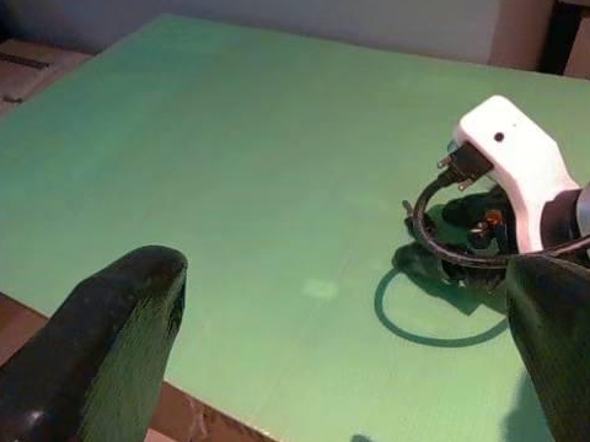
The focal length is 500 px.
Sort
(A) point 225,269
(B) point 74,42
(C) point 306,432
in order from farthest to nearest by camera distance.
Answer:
(B) point 74,42, (A) point 225,269, (C) point 306,432

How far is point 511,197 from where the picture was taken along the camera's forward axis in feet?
0.927

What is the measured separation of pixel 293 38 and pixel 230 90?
0.413 ft

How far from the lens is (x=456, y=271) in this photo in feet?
1.065

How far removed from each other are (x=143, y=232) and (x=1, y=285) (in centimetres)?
11.3

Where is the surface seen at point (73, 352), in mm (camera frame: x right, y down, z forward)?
(-28, 17, 62)

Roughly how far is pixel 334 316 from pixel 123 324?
29.0cm

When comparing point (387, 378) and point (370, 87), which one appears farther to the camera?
point (370, 87)

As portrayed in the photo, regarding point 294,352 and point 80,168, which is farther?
point 80,168

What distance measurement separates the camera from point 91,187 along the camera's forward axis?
0.463 metres

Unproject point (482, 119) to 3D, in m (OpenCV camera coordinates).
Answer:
(0.107, -0.058, 0.284)

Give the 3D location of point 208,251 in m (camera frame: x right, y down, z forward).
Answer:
(-0.069, 0.025, 0.398)

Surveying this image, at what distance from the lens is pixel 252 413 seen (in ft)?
1.005

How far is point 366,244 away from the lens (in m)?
0.390

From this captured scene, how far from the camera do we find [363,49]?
0.591m

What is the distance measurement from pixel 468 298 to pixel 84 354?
1.057ft

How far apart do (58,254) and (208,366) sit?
0.171 meters

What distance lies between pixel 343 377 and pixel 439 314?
3.17 inches

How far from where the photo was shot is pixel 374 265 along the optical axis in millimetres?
375

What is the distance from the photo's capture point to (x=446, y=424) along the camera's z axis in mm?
291

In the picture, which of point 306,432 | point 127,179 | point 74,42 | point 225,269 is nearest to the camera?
point 306,432

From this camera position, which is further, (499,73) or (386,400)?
(499,73)

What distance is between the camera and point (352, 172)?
1.469 feet
